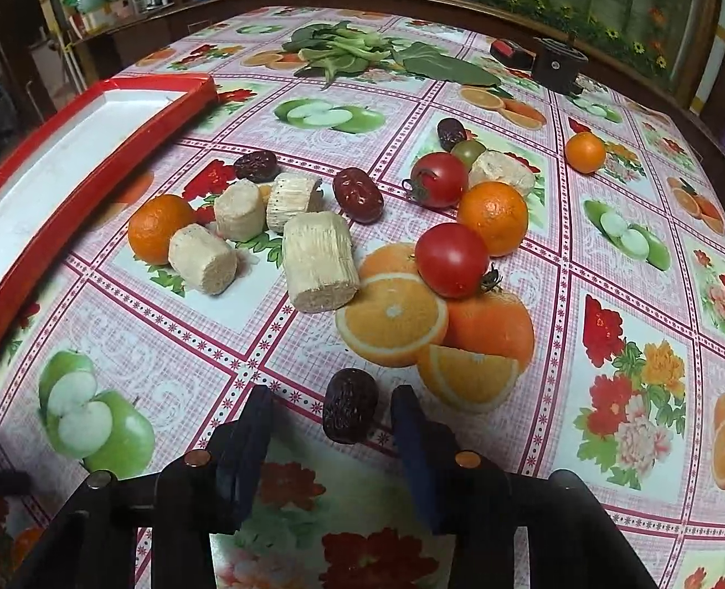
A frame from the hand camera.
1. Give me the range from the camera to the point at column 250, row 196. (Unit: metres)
0.149 m
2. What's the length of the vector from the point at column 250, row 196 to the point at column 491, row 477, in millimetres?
147 mm
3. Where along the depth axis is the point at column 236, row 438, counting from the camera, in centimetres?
8.1 cm
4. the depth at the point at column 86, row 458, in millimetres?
99 mm
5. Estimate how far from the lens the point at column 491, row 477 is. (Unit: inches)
2.8 in
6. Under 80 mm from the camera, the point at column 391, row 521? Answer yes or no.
No
